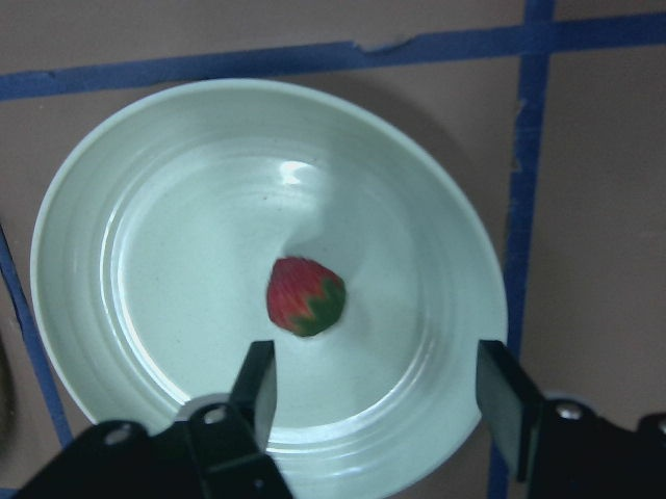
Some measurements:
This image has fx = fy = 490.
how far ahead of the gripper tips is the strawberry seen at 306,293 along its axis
3.9 centimetres more.
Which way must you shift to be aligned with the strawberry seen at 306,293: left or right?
Hmm, left.
